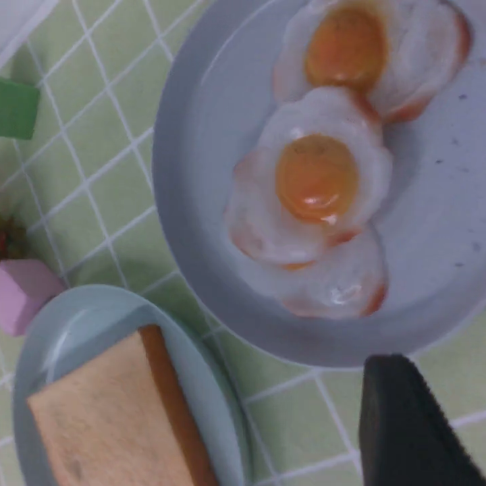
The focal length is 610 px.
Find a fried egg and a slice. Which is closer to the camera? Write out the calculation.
Fried egg: at (385, 48), depth: about 26.4 cm
Slice: at (112, 416), depth: about 35.5 cm
Comparison: 26.4 < 35.5
Closer: fried egg
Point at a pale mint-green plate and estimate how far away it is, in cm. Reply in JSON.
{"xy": [97, 312], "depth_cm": 38.2}
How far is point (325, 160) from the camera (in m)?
0.266
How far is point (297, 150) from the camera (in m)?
0.275
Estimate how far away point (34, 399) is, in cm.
39.9
